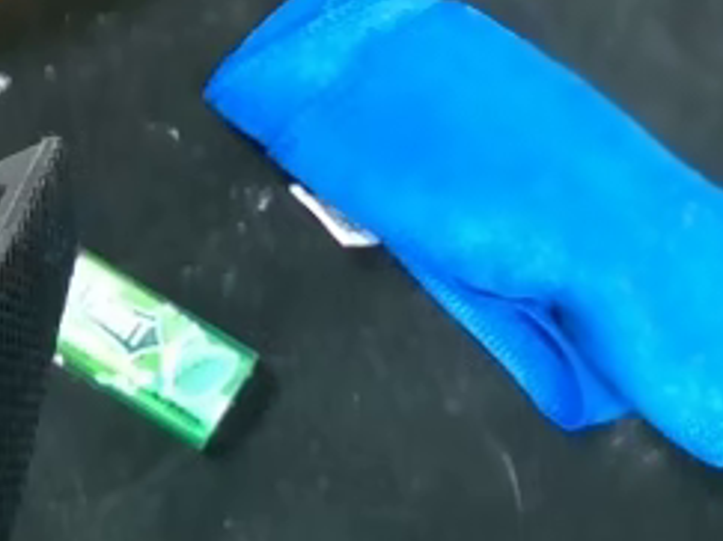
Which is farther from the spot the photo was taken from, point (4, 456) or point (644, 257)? I think point (644, 257).
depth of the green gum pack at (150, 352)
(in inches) About 10.6 inches.
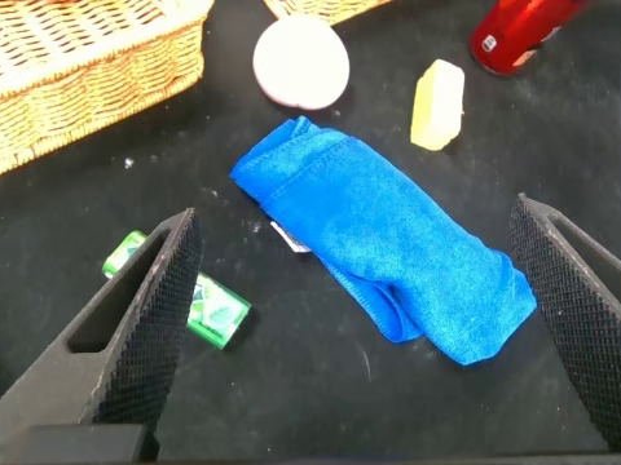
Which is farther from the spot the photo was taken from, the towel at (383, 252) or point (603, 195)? I think point (603, 195).
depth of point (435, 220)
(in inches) About 10.2 inches.
